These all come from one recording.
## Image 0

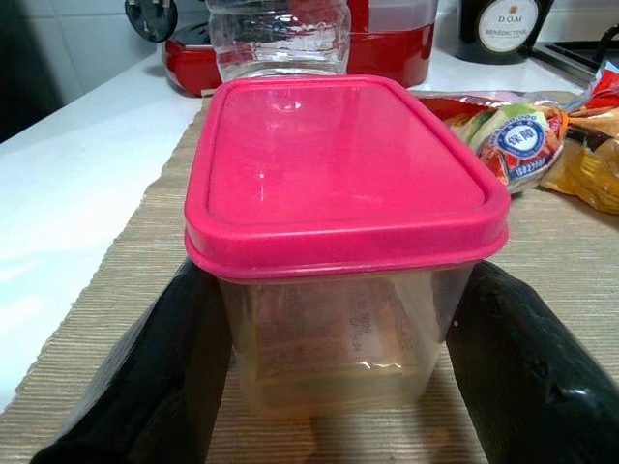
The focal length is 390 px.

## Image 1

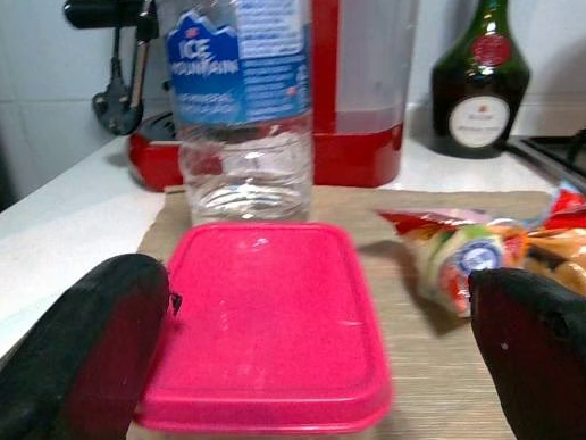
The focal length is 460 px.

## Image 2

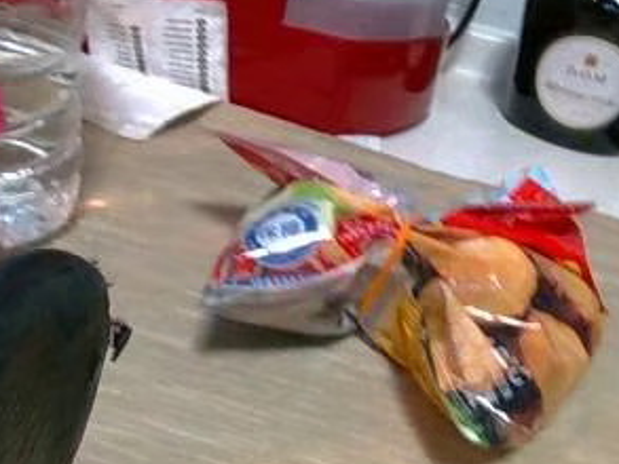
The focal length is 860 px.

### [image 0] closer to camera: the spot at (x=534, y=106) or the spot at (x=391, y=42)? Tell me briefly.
The spot at (x=534, y=106) is nearer the lens.

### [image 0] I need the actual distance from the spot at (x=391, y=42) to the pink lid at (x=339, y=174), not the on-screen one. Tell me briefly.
About 29.0 cm.

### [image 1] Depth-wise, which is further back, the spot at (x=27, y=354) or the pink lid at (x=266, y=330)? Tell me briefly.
It's the pink lid at (x=266, y=330).

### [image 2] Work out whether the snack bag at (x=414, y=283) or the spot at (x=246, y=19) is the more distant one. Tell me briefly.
Farther: the spot at (x=246, y=19)

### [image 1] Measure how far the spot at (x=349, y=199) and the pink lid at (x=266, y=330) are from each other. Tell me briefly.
Roughly 26.9 cm.

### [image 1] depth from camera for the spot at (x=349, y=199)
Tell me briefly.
37.7 cm or so.

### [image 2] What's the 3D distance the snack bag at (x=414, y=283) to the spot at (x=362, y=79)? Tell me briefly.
Roughly 20.3 cm in a straight line.

